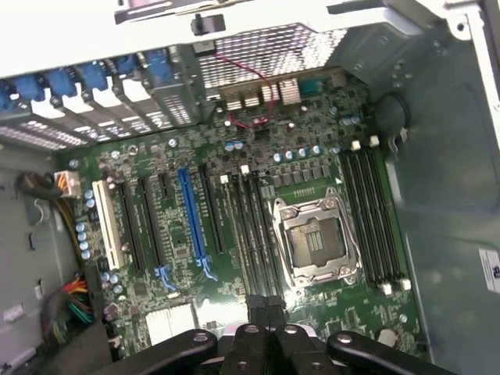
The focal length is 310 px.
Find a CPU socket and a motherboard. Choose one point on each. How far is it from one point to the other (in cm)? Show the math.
CPU socket: at (318, 248), depth ≈ 31.8 cm
Motherboard: at (216, 212), depth ≈ 30.9 cm
Difference across the image ≈ 11.1 cm
Depth difference = 31.8 − 30.9 = 0.9 cm
Straight-line distance = √(difference across the image² + depth difference²) = √(11.1² + 0.9²) = 11.1 cm
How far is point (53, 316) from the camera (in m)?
0.24
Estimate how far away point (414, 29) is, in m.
0.19
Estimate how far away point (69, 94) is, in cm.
19.7
